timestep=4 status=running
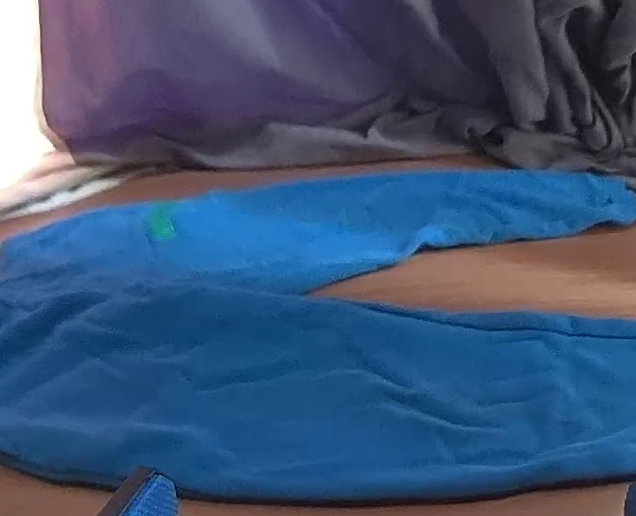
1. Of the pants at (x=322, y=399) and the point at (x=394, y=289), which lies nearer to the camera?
the pants at (x=322, y=399)
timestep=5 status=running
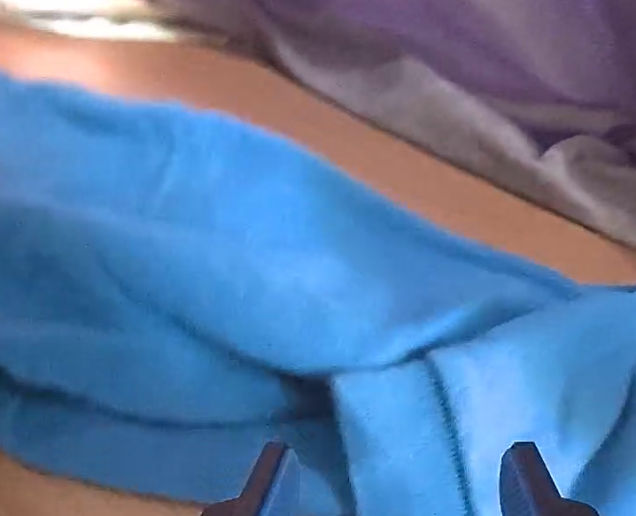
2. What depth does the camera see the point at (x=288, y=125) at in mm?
330 millimetres
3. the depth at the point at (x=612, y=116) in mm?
314 millimetres
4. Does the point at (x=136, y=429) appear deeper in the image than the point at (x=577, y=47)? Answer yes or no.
no
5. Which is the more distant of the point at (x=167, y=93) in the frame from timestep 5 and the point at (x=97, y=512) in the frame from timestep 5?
the point at (x=167, y=93) in the frame from timestep 5
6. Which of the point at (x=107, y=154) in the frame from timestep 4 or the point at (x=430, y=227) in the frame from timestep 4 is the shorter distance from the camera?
the point at (x=430, y=227) in the frame from timestep 4
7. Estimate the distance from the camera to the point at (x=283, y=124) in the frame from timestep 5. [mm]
331 millimetres
